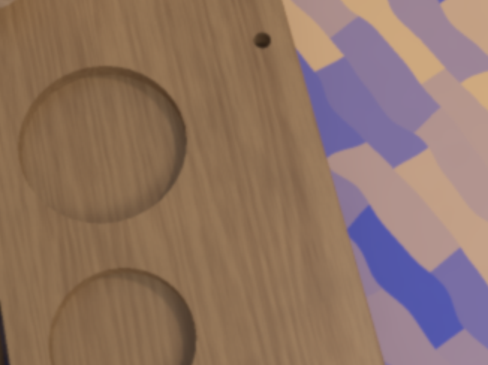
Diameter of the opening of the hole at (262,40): 0.6 centimeters
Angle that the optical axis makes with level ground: 72°
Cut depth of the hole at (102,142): 0.6 centimeters
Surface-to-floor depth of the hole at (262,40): 0.7 centimeters
